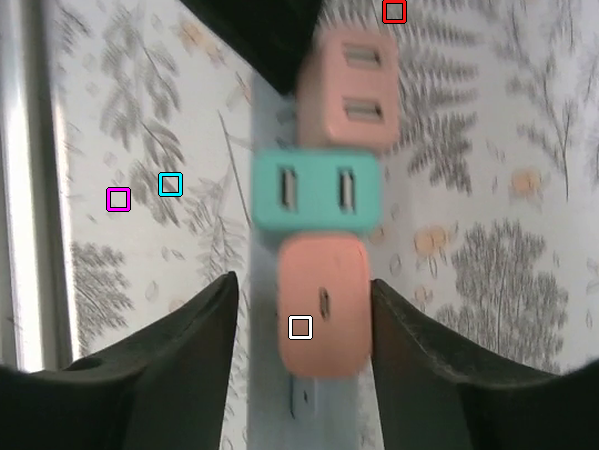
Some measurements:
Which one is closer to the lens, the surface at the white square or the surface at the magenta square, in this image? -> the surface at the white square
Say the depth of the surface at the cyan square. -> 20.3 cm
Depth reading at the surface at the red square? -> 22.5 cm
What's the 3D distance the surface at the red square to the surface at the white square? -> 17.7 cm
